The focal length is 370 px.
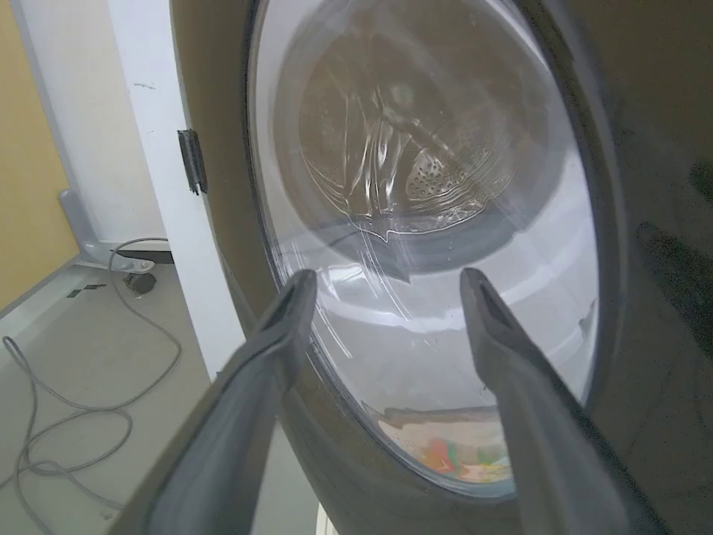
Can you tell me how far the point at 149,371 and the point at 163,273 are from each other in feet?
1.21

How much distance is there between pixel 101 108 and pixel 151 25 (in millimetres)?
681

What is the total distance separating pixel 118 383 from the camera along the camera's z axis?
29.46 inches

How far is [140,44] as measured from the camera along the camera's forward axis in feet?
1.12

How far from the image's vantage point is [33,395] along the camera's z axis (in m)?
0.73

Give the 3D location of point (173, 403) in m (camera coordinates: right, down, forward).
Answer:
(-0.336, 0.251, 0.702)

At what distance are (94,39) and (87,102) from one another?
0.14 meters

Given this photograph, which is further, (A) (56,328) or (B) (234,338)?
(A) (56,328)

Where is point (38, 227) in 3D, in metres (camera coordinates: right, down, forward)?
(-0.733, -0.092, 0.879)

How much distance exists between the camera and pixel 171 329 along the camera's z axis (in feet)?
2.86

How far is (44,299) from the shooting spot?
92.7 cm

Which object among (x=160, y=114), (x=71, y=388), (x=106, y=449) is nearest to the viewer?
(x=160, y=114)

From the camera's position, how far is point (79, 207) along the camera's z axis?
0.97 metres

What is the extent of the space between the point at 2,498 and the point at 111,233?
0.67 meters

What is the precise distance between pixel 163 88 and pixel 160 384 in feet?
1.92

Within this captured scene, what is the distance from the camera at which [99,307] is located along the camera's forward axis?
0.95 metres

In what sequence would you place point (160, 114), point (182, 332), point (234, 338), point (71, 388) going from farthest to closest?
point (182, 332)
point (71, 388)
point (234, 338)
point (160, 114)

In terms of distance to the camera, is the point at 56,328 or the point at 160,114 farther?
the point at 56,328

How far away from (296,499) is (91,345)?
598mm

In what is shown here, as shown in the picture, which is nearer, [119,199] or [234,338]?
[234,338]

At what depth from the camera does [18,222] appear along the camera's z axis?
2.716 ft

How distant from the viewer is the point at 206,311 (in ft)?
1.68

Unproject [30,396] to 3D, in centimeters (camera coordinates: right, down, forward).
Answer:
(-62.0, 24.6, 72.9)
